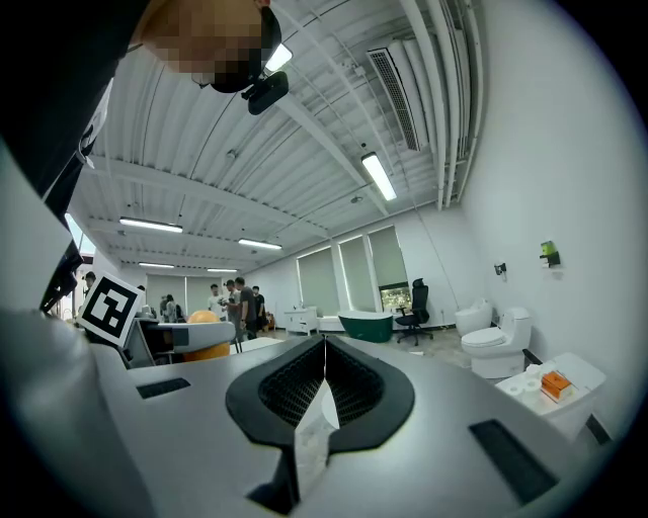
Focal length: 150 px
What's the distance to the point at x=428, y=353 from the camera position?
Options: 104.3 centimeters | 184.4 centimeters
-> 184.4 centimeters
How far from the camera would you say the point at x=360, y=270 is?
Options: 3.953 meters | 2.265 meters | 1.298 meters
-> 3.953 meters
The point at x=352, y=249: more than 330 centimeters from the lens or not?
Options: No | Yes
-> Yes
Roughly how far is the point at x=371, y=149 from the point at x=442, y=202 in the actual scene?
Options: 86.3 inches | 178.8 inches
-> 86.3 inches
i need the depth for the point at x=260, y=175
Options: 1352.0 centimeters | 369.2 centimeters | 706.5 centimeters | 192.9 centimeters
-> 192.9 centimeters
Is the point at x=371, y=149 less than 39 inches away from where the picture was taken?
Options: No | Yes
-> No
